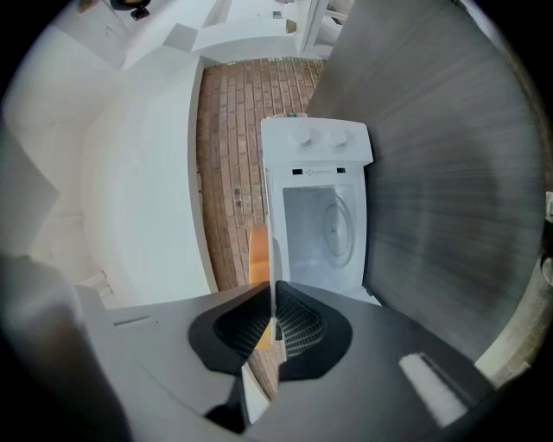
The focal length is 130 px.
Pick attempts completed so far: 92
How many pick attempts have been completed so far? So far, 92 pick attempts have been completed.
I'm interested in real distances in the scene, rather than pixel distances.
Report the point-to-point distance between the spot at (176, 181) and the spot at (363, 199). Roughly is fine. 83 cm
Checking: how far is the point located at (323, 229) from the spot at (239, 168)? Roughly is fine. 57 cm
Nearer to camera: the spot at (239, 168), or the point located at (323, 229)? The point located at (323, 229)
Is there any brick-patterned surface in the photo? Yes, there is a strip of brown brick-patterned surface.
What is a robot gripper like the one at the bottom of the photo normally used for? Grasping and moving objects
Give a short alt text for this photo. Gripper's view of a white appliance with two knobs
